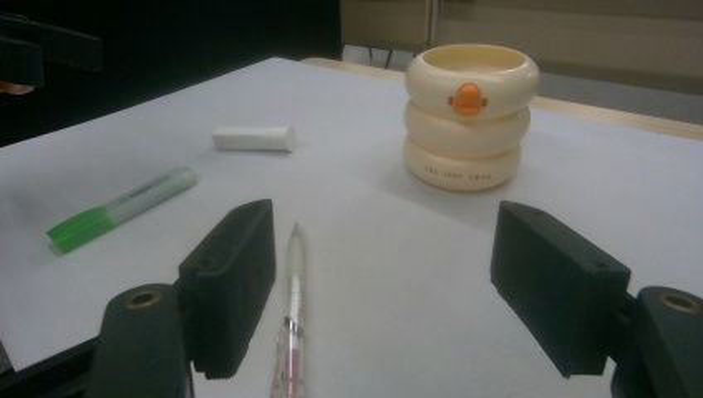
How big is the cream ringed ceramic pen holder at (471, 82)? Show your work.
Real size ≈ 12.9 cm
Edge pixels: (469, 190), (472, 46)
Size in the image = √((472 − 469)² + (190 − 46)²) = 144 px
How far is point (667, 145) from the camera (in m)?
0.351
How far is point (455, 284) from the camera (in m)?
0.229
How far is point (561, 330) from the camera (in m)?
0.072
